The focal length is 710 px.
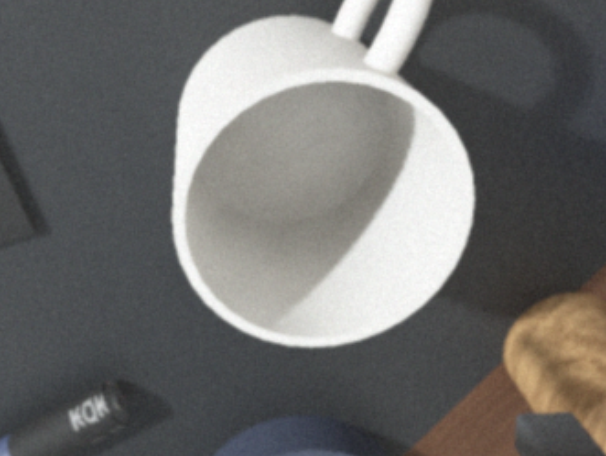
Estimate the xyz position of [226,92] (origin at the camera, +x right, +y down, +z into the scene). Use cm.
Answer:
(-2.2, -3.8, 19.7)

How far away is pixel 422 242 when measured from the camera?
23.1 cm

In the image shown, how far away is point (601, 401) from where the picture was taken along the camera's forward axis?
0.278m

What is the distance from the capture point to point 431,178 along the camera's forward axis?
23.2 cm

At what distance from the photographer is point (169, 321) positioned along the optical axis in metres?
0.312

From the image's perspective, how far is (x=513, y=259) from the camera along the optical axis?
32.3 centimetres

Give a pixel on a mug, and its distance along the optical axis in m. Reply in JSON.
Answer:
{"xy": [321, 169], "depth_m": 0.287}

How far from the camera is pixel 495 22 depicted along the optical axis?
0.906ft

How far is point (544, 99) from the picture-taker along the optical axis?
11.52 inches

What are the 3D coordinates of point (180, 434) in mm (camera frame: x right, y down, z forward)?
(-59, 100, 340)

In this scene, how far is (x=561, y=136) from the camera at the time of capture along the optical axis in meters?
0.301
